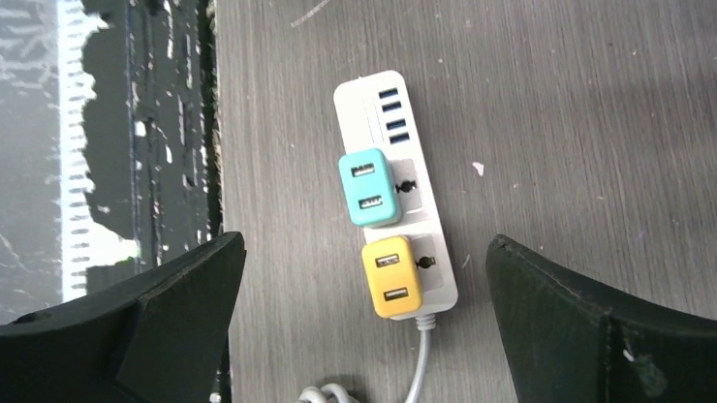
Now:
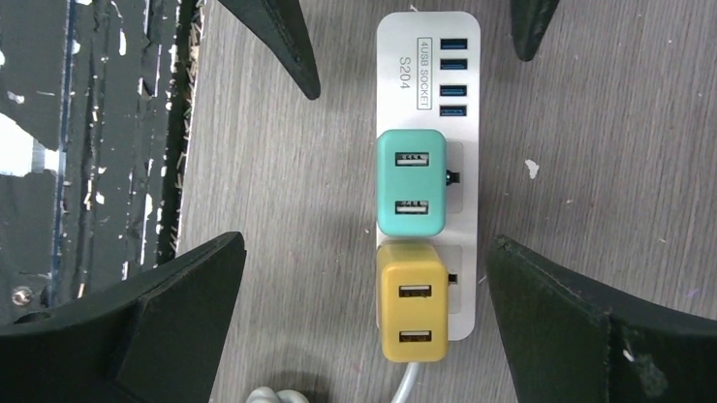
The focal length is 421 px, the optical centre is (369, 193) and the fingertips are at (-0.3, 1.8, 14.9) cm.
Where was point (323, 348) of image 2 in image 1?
[352, 350]
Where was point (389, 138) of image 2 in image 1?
[344, 160]
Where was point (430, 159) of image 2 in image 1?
[375, 167]
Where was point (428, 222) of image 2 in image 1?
[384, 210]
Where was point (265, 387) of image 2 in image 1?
[311, 386]
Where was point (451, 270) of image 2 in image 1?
[425, 252]
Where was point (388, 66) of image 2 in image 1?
[345, 119]
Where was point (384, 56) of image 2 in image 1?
[341, 114]
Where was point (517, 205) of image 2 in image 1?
[476, 198]
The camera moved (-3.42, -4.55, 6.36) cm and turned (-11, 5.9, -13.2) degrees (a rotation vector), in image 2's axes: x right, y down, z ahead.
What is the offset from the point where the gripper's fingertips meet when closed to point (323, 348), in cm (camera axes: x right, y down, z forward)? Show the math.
In image 1: (352, 350)
Lens distortion: small
With the camera's turn undone = (352, 350) rotated by (11, -5.9, 13.2) degrees = (285, 253)
Parallax in y = 253 − 348 = -95 px
Pixels from centre = 253 − 193 = 60 px
Depth = (focal length × move down − pixels from centre × move ahead) / parallax = (421 × (-4.55) − 60 × 6.36) / (-95) = (-1915.55 − 381.6) / (-95) = -2297.15 / (-95) = 24.2 cm
Right of the camera = (x − centre x) × depth / focal length = (323 − 369) × 24.2 / 421 = -2.6 cm
Down from the camera = (y − centre y) × depth / focal length = (348 − 193) × 24.2 / 421 = 8.9 cm
Offset = (right, down, depth) − fingertips = (-2.6, 8.9, 24.2) − (-0.3, 1.8, 14.9) = (-2.3, 7.1, 9.3) cm
Would closing now pinch that exact spot? no
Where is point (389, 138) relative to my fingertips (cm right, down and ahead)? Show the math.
In image 1: (344, 160)
Lens distortion: small
With the camera's turn undone = (344, 160) rotated by (11, -5.9, 13.2) degrees = (317, 66)
Parallax in x = 317 − 389 = -72 px
Pixels from centre = 317 − 369 = -52 px
Depth = (focal length × move right − pixels from centre × move ahead) / parallax = (421 × (-3.42) − (-52) × 6.36) / (-72) = (-1439.82 − (-330.72)) / (-72) = -1109.1 / (-72) = 15.4 cm
Right of the camera = (x − centre x) × depth / focal length = (389 − 369) × 15.4 / 421 = 0.7 cm
Down from the camera = (y − centre y) × depth / focal length = (138 − 193) × 15.4 / 421 = -2.0 cm
Offset = (right, down, depth) − fingertips = (0.7, -2.0, 15.4) − (-0.3, 1.8, 14.9) = (1.0, -3.8, 0.5) cm
Would closing now pinch that exact spot? no
